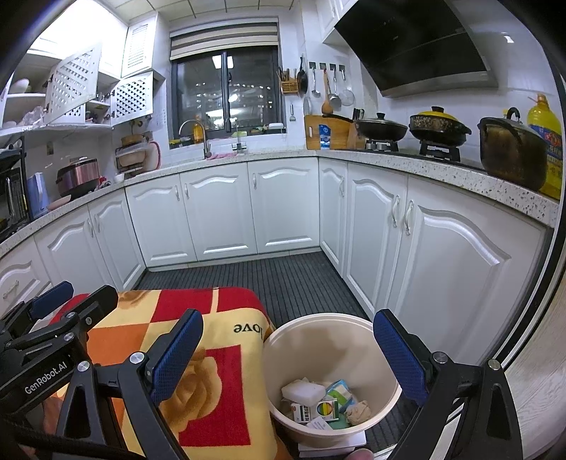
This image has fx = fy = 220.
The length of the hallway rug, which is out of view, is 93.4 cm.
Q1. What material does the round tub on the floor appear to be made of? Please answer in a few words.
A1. It appears to be plastic.

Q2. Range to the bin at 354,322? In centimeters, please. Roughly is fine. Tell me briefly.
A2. 42 cm or so.

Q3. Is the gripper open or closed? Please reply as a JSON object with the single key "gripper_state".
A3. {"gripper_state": "open"}

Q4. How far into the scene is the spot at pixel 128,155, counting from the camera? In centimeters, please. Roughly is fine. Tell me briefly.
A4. Estimated at 137 cm.

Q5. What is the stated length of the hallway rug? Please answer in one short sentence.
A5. The stated length of the hallway rug is 93.4 cm.

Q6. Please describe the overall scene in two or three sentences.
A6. The photo shows a kitchen with white cabinets running along the walls beneath a speckled light countertop, with pots on the right and a dark window at the back. In the foreground, a round, light-coloured tub holding several small items stands beside a surface covered with a red, orange and yellow patterned cloth. Black gripper parts with blue pads are visible at the lower left and lower right.

